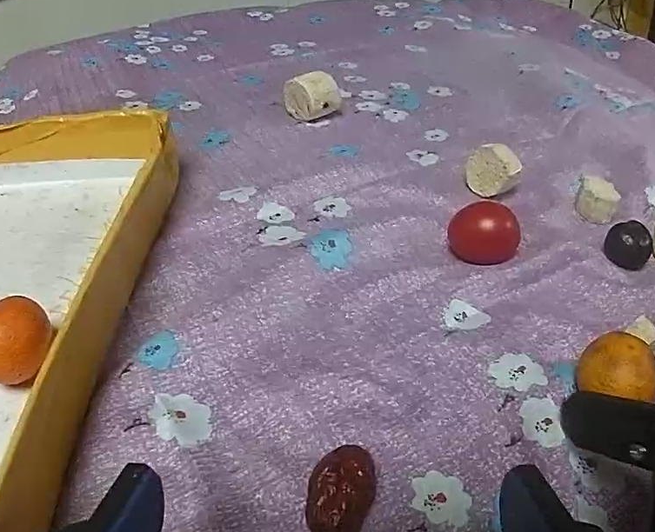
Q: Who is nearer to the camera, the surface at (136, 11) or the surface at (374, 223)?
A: surface at (374, 223)
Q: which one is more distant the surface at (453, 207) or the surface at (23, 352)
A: surface at (453, 207)
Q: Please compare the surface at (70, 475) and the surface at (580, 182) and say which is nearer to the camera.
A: surface at (70, 475)
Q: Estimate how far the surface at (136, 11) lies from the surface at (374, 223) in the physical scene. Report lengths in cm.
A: 119.4
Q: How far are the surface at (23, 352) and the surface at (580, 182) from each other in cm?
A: 28.1
